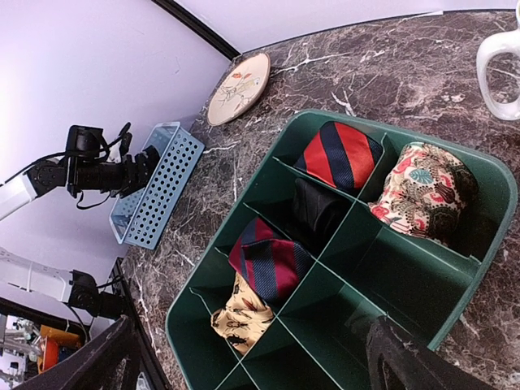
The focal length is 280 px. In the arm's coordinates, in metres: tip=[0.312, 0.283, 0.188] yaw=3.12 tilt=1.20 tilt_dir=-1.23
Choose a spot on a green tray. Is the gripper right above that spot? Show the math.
Green tray: pixel (372, 271)
Spot straight below the gripper: (391, 341)
Error right in the picture: about -0.008 m
Error up in the picture: about 0.070 m
Picture right, in the arm's axes = (cos(yaw), sin(yaw)) = (cos(3.12), sin(3.12)) = (-1.000, 0.022)
Picture up, in the arm's axes = (-sin(yaw), cos(yaw)) = (-0.022, -1.000)
Move = error right * picture right + error up * picture up = -0.008 * (-1.000, 0.022) + 0.070 * (-0.022, -1.000) = (0.006, -0.070) m
Target = tip + move = (0.312, 0.283) + (0.006, -0.070) = (0.318, 0.213) m
Length of the move = sqrt(0.006^2 + (-0.070)^2) = 0.070 m
Lined up (within 0.02 m)? 0.070 >= 0.02, so no
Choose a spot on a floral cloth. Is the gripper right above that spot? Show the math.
Floral cloth: pixel (431, 186)
Spot straight below the gripper: (391, 341)
Error right in the picture: about 0.073 m
Error up in the picture: about 0.088 m
Picture right, in the arm's axes = (cos(yaw), sin(yaw)) = (cos(3.12), sin(3.12)) = (-1.000, 0.022)
Picture up, in the arm's axes = (-sin(yaw), cos(yaw)) = (-0.022, -1.000)
Move = error right * picture right + error up * picture up = 0.073 * (-1.000, 0.022) + 0.088 * (-0.022, -1.000) = (-0.075, -0.086) m
Target = tip + move = (0.312, 0.283) + (-0.075, -0.086) = (0.237, 0.197) m
Length of the move = sqrt((-0.075)^2 + (-0.086)^2) = 0.114 m
Lined up (within 0.02 m)? 0.114 >= 0.02, so no
